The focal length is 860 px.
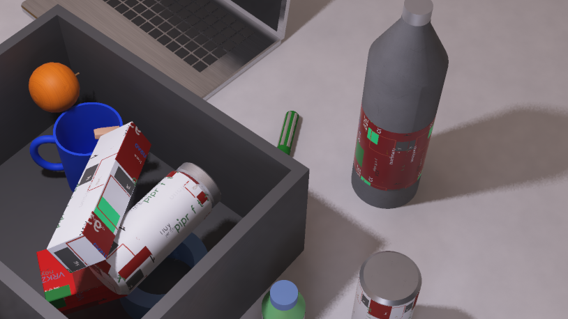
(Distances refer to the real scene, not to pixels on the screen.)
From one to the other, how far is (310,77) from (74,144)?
348mm

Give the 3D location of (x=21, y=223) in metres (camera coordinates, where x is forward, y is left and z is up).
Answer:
(1.072, 0.329, -0.081)

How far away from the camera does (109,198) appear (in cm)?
88.8

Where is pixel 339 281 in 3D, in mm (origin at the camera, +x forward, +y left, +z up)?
(1035, -67, -147)

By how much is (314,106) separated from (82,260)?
0.46 meters

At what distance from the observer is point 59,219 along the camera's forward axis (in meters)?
1.08

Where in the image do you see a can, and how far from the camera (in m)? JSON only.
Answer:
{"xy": [385, 296], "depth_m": 0.887}

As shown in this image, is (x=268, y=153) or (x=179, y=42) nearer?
(x=268, y=153)

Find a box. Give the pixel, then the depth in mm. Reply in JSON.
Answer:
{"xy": [100, 199], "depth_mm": 874}

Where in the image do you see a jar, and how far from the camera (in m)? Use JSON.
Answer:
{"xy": [157, 227], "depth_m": 0.895}

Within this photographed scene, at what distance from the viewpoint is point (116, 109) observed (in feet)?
3.69

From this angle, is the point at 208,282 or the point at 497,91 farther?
the point at 497,91

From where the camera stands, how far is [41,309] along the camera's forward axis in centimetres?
81.8

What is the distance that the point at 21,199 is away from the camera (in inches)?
43.07

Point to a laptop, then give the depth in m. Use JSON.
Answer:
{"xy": [181, 26], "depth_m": 1.272}

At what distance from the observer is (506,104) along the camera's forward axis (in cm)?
120.9

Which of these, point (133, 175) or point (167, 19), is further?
point (167, 19)

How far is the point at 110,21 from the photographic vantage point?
1.28 m

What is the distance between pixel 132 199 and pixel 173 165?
70 mm

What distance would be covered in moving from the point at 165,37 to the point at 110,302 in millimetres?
430

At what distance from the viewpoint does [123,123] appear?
1.14 meters
